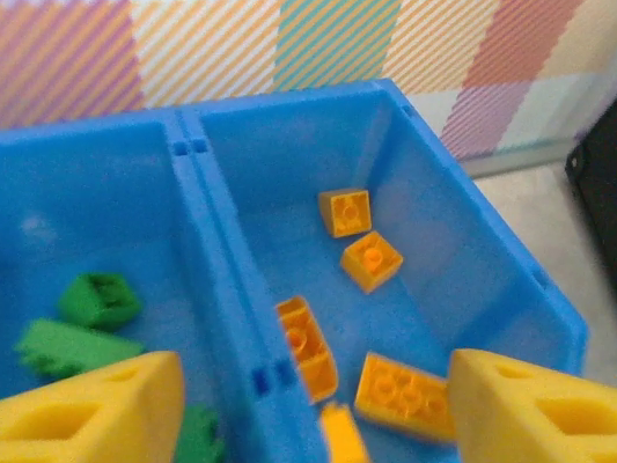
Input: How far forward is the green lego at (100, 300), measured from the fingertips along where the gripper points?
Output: About 15.6 centimeters
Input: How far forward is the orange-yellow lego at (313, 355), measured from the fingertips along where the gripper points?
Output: About 13.2 centimeters
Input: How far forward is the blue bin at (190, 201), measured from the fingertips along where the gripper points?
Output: About 13.9 centimeters
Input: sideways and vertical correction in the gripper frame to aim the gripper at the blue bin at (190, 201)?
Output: Left by 6.1 centimeters, down by 2.7 centimeters
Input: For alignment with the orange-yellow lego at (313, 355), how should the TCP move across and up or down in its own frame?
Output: Right by 0.1 centimeters, down by 12.4 centimeters
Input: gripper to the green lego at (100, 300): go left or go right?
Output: Left
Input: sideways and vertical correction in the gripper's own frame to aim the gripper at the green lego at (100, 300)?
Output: Left by 13.0 centimeters, down by 10.3 centimeters
